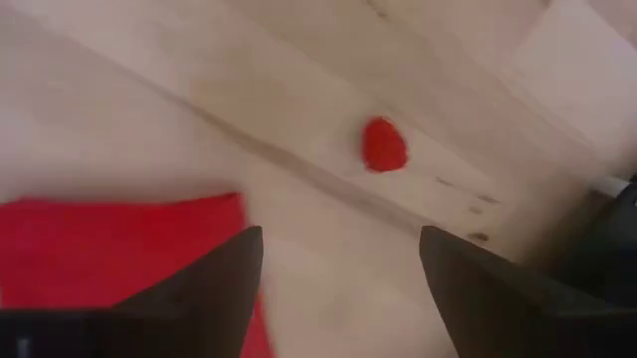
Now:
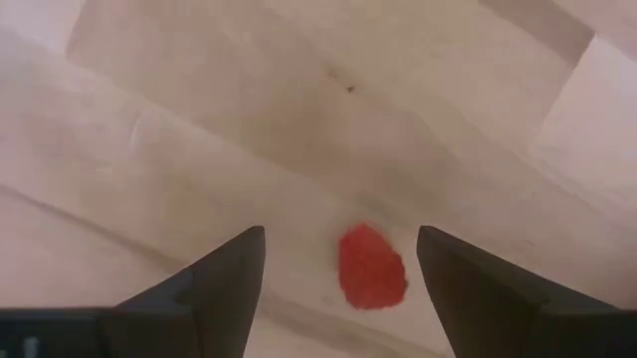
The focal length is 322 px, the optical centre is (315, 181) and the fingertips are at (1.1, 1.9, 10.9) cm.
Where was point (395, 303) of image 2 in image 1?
[399, 170]
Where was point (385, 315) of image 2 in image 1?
[390, 181]
